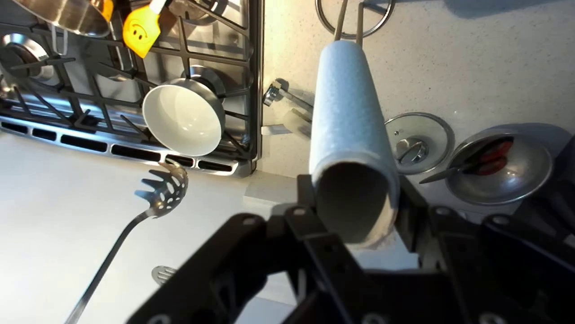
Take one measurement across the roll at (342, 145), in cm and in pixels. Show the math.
Real size: about 4.1 cm
Edges: (310, 152), (387, 136)
Size in pixels = sqrt((387 - 310)^2 + (152 - 136)^2) = 79 px
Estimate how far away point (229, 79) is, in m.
0.76
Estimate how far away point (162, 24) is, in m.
0.67
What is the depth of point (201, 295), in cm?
8.5
